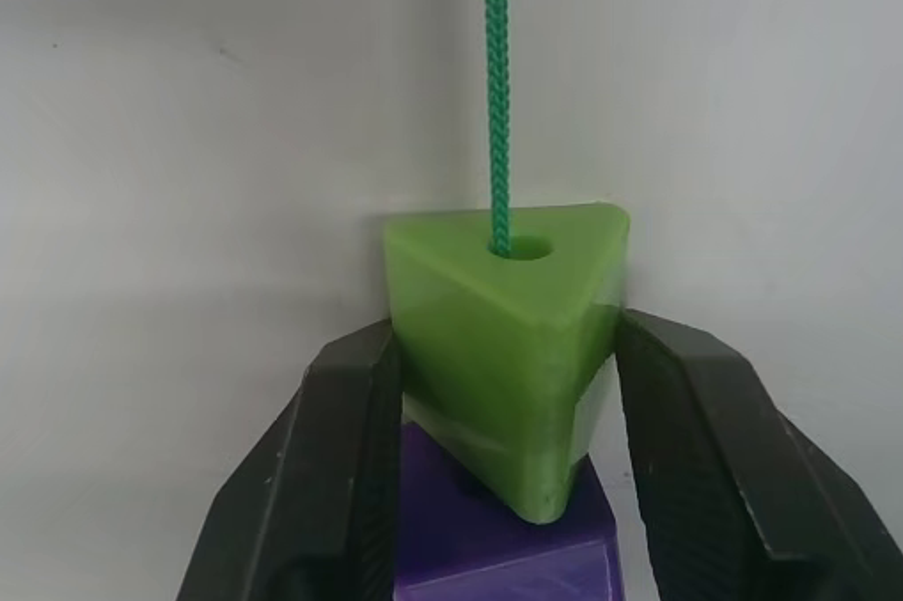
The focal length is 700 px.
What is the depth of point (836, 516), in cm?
6.1
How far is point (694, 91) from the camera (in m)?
0.087
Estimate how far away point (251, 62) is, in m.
0.084
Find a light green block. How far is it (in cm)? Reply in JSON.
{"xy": [504, 335], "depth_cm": 7.7}
